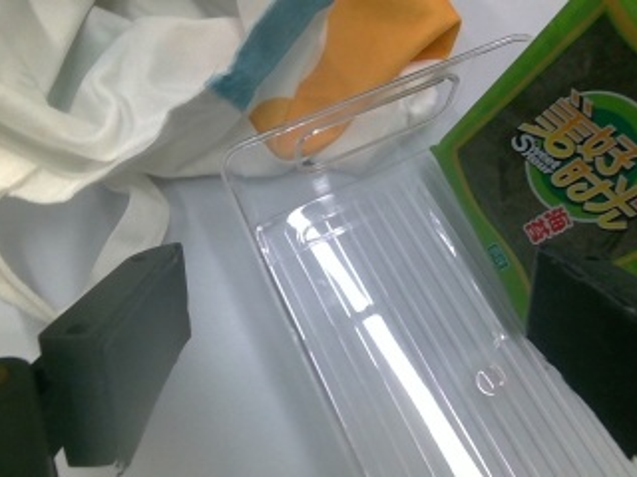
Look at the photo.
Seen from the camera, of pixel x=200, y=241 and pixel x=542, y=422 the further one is pixel x=200, y=241.
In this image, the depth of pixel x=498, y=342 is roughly 21.8 cm.
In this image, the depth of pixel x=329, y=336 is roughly 22.3 cm.
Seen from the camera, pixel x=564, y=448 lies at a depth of 20.0 cm.
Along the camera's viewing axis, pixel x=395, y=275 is 23.3 cm out.
